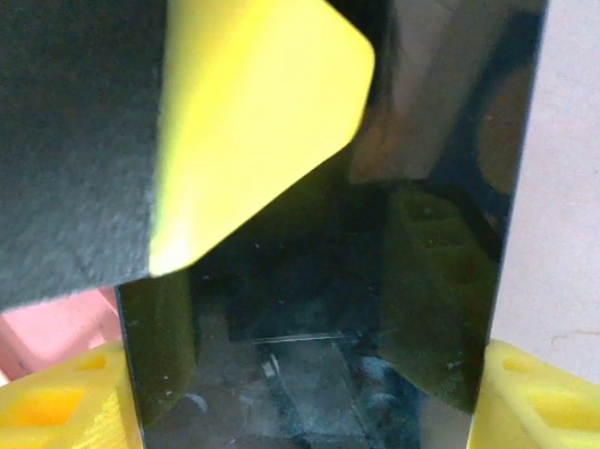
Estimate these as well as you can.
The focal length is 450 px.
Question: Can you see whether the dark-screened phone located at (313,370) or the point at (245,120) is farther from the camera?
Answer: The dark-screened phone located at (313,370)

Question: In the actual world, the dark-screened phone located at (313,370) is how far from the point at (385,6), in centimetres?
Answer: 6.3 cm

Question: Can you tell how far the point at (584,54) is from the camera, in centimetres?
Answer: 13.9 cm

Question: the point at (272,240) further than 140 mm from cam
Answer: No

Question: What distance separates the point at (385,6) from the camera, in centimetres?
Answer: 6.3 cm

